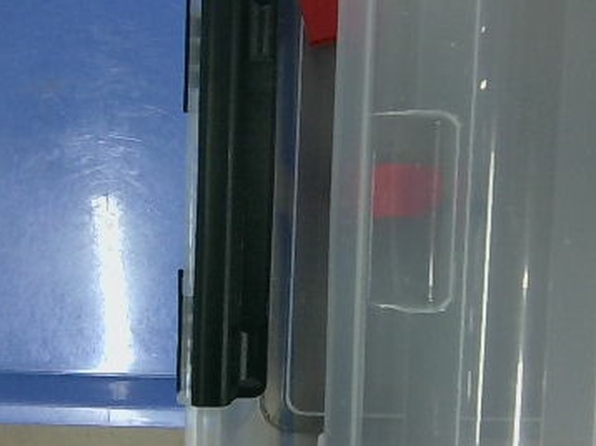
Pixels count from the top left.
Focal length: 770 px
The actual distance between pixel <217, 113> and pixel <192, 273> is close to 68 millimeters.
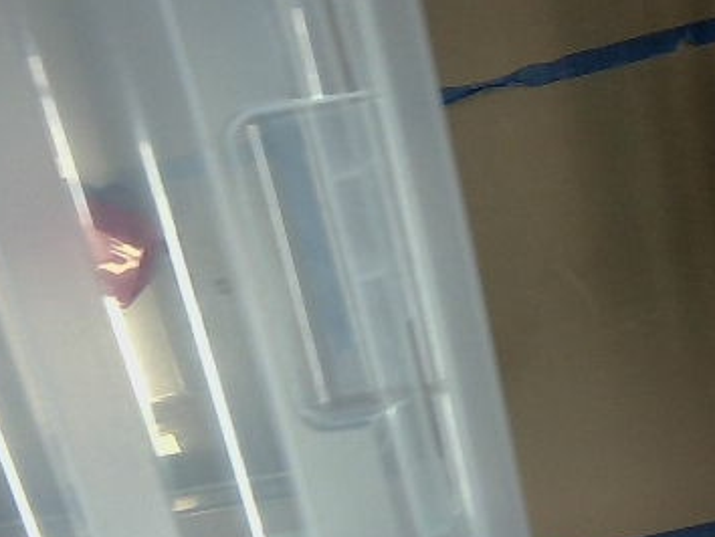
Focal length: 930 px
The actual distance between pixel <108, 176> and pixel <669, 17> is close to 247 millimeters.
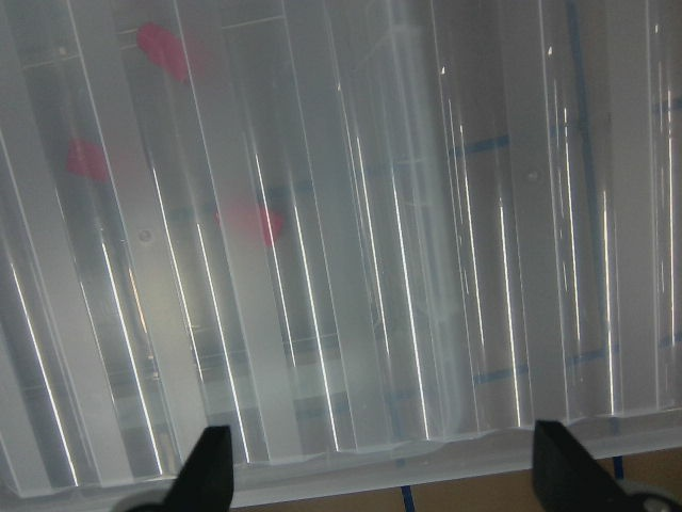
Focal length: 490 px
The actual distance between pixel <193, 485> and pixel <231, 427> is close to 285 millimeters.
